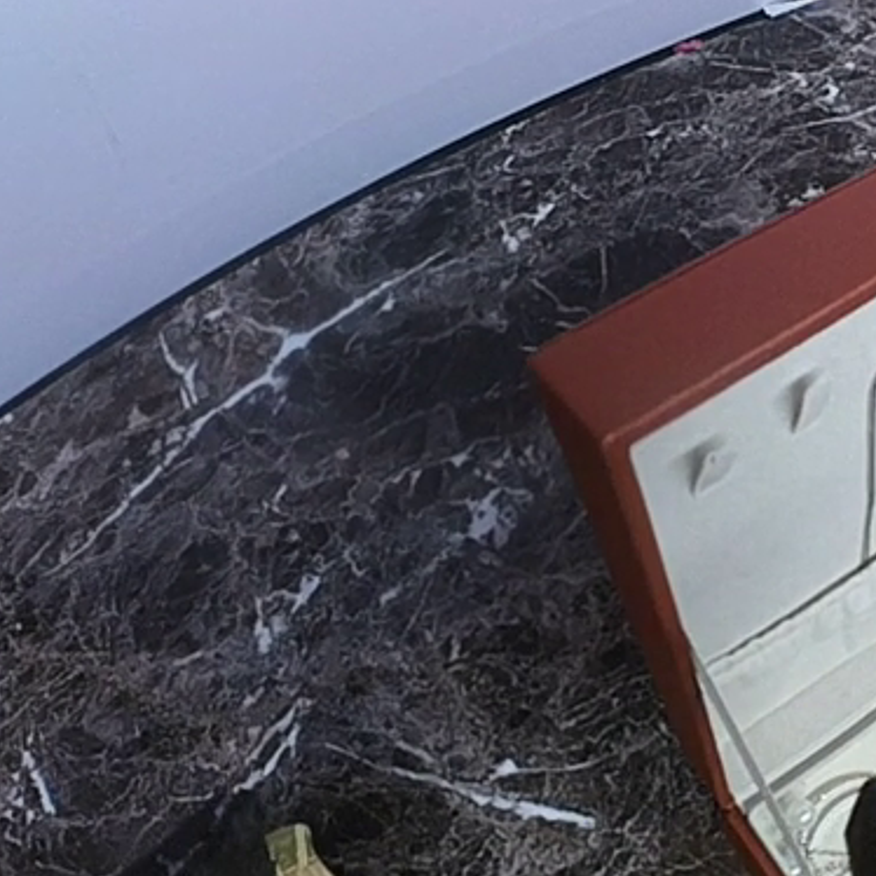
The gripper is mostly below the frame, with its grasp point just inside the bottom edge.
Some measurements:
Input: Find the gripper displacement, left-right and up-down in the camera view, that aligns it with the box at pixel x=799, y=293. A rough figure will do.
Output: right: 2 inches, then up: 2 inches
Input: Is the box at pixel x=799, y=293 still farther away than 1 inch along the line the tool tip is pointing?
Output: yes
